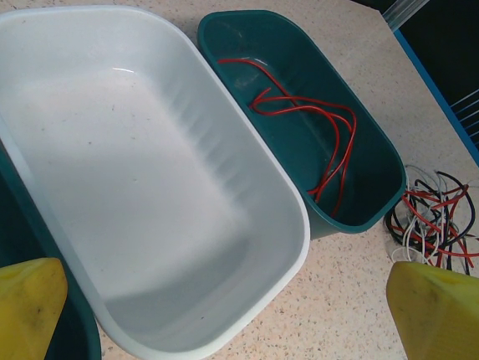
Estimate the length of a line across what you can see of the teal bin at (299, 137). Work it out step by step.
Actual span ~ 24.7 cm
Edge pixels: (244, 10), (372, 224)
Span in pixels = sqrt((372 - 244)**2 + (224 - 10)**2) = 249 px
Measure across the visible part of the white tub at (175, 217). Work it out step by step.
Actual span ~ 24.5 cm
Edge pixels: (63, 8), (238, 331)
Span in pixels = sqrt((238 - 63)**2 + (331 - 8)**2) = 367 px
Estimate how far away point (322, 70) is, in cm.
37.6
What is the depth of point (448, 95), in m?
0.69
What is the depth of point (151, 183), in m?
0.27
